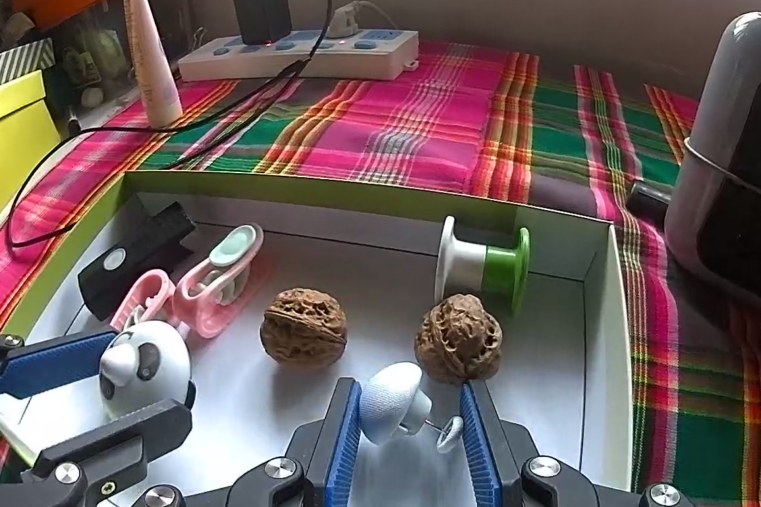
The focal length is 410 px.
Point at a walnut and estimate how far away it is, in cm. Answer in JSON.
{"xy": [459, 339], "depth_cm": 12.0}
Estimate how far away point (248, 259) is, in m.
0.15
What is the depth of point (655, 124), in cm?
26.8
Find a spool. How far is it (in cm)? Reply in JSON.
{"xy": [466, 267], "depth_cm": 13.6}
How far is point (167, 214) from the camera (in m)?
0.17
